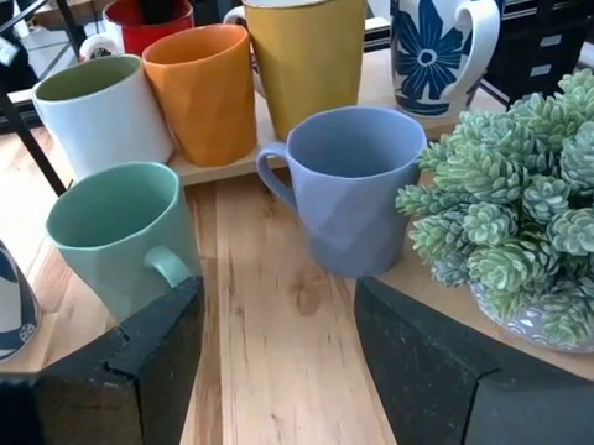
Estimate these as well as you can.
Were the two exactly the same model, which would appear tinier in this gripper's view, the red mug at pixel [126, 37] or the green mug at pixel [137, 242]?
the red mug
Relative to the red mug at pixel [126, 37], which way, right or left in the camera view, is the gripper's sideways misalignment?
right
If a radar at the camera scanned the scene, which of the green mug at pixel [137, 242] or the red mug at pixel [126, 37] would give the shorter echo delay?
the green mug
